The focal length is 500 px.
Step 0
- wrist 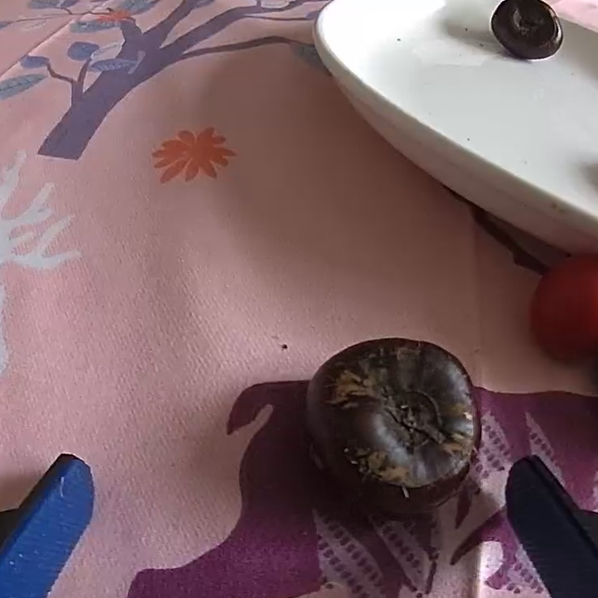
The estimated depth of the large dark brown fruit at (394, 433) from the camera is 100 millimetres.
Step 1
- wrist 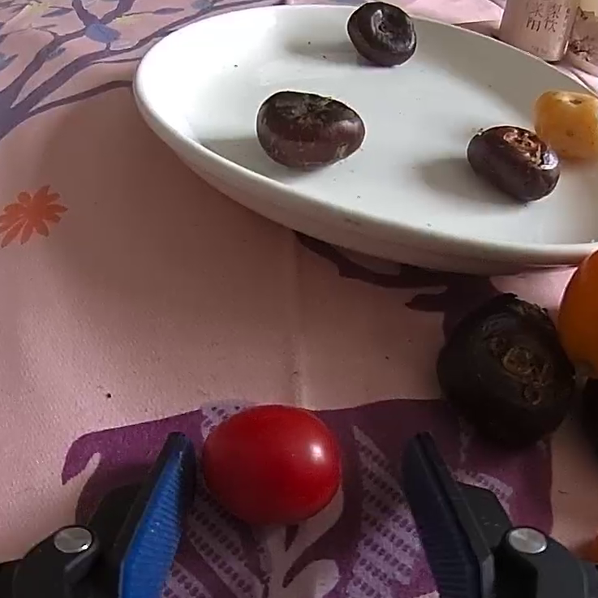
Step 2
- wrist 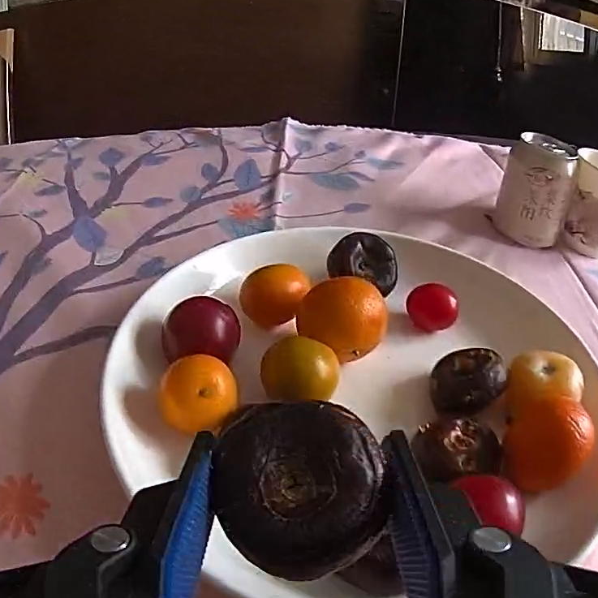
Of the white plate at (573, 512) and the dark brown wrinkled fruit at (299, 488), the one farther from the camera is the white plate.
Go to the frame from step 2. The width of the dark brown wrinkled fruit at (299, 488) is 37 millimetres.
